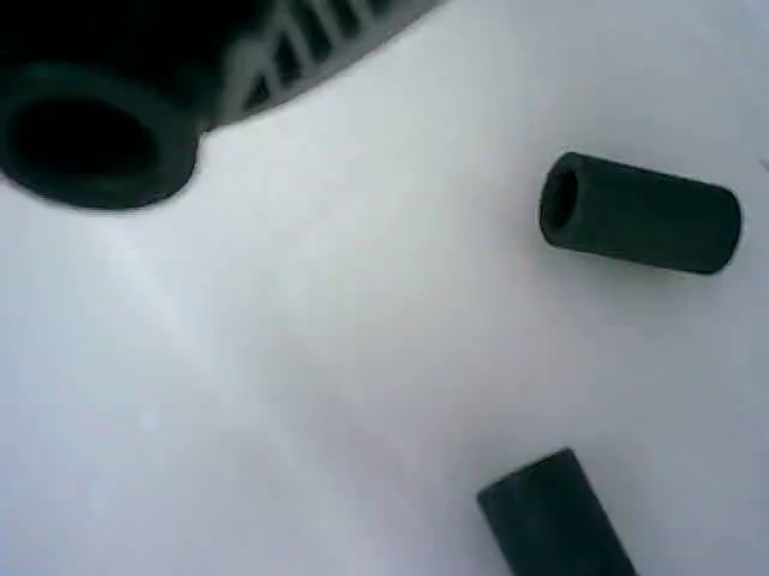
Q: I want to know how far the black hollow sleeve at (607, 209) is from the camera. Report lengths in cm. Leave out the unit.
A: 10.5
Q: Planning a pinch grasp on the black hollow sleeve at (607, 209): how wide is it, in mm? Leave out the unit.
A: 18
